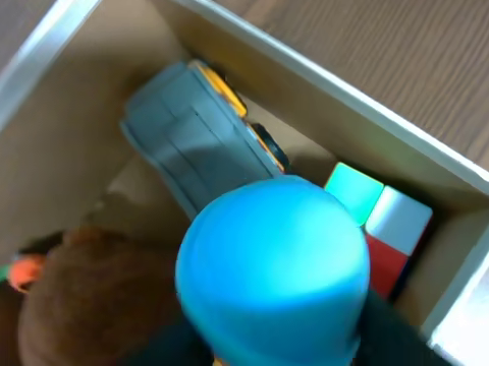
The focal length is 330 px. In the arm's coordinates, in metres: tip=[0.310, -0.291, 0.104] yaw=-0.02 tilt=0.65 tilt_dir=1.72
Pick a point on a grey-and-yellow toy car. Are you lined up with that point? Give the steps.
Grey-and-yellow toy car: at (198, 128)
Spot straight below the gripper: (277, 300)
Offset right in the picture ≈ -0.041 m
Offset up in the picture ≈ 0.067 m
Picture right, in the arm's axes = (cos(yaw), sin(yaw)) = (cos(-0.02), sin(-0.02)) = (1.000, -0.020)
Picture up, in the arm's axes = (-sin(yaw), cos(yaw)) = (0.020, 1.000)
Move = offset right * picture right + offset up * picture up = -0.041 * (1.000, -0.020) + 0.067 * (0.020, 1.000) = (-0.040, 0.068) m
Target = tip + move = (0.310, -0.291) + (-0.040, 0.068) = (0.270, -0.223) m
Length of the move = sqrt((-0.040)^2 + 0.068^2) = 0.079 m
Lined up (within 0.02 m)? 0.079 >= 0.02, so no
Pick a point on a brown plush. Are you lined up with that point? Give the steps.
Brown plush: at (87, 290)
Spot straight below the gripper: (277, 300)
Offset right in the picture ≈ -0.091 m
Offset up in the picture ≈ -0.005 m, ignoring height (the point only appears above the landing spot because of the viewpoint)
Picture right, in the arm's axes = (cos(yaw), sin(yaw)) = (cos(-0.02), sin(-0.02)) = (1.000, -0.020)
Picture up, in the arm's axes = (-sin(yaw), cos(yaw)) = (0.020, 1.000)
Move = offset right * picture right + offset up * picture up = -0.091 * (1.000, -0.020) + (-0.005) * (0.020, 1.000) = (-0.091, -0.003) m
Target = tip + move = (0.310, -0.291) + (-0.091, -0.003) = (0.219, -0.294) m
Length of the move = sqrt((-0.091)^2 + (-0.003)^2) = 0.091 m
Lined up (within 0.02 m)? 0.091 >= 0.02, so no
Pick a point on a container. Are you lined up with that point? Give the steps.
Container: at (432, 167)
Spot straight below the gripper: (277, 300)
Offset right in the picture ≈ 0.052 m
Offset up in the picture ≈ 0.043 m
Picture right, in the arm's axes = (cos(yaw), sin(yaw)) = (cos(-0.02), sin(-0.02)) = (1.000, -0.020)
Picture up, in the arm's axes = (-sin(yaw), cos(yaw)) = (0.020, 1.000)
Move = offset right * picture right + offset up * picture up = 0.052 * (1.000, -0.020) + 0.043 * (0.020, 1.000) = (0.053, 0.042) m
Target = tip + move = (0.310, -0.291) + (0.053, 0.042) = (0.363, -0.249) m
Length of the move = sqrt(0.053^2 + 0.042^2) = 0.068 m
Lined up (within 0.02 m)? 0.068 >= 0.02, so no
